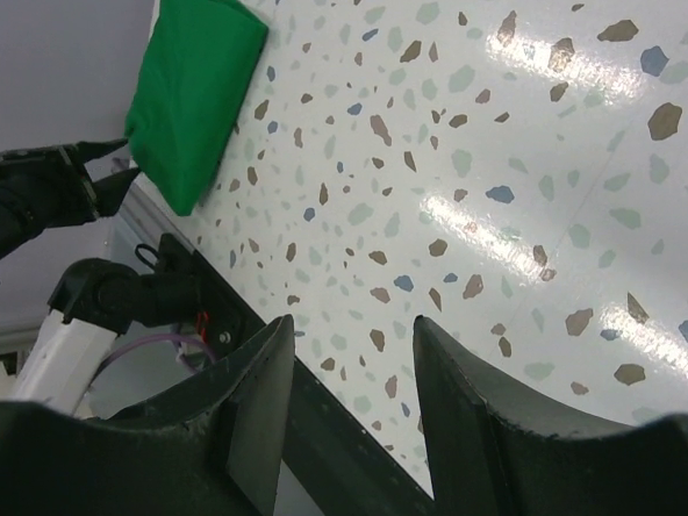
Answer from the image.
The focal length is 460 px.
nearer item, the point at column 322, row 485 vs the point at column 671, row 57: point at column 671, row 57
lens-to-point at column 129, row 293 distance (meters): 0.471
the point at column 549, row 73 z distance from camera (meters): 0.274
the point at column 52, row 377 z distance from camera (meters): 0.432
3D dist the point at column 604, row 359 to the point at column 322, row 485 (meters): 0.295
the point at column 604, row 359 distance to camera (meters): 0.263
